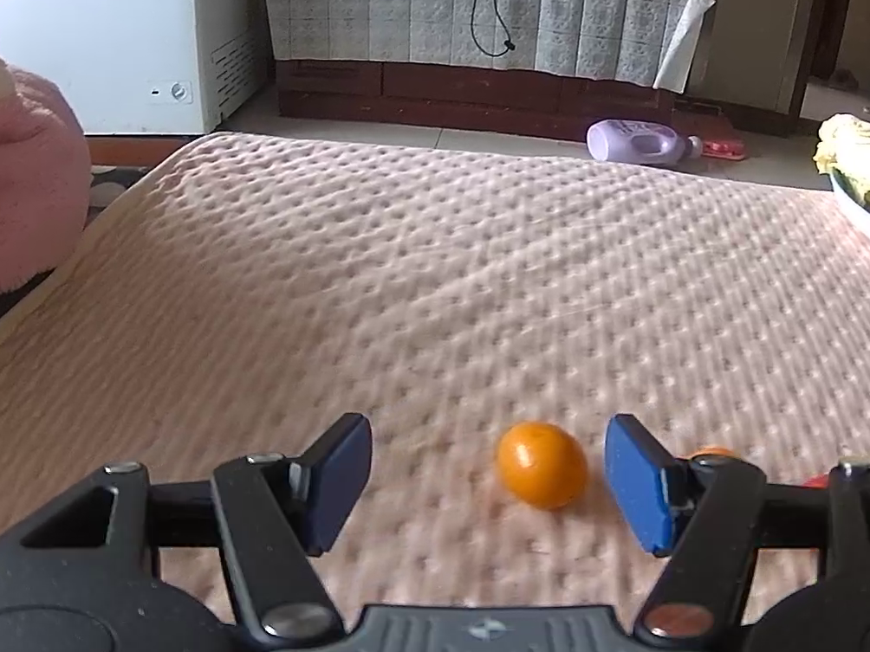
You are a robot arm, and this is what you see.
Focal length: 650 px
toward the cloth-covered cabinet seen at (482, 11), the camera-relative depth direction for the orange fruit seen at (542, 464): farther
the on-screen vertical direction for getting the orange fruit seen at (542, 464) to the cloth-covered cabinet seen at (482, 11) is up
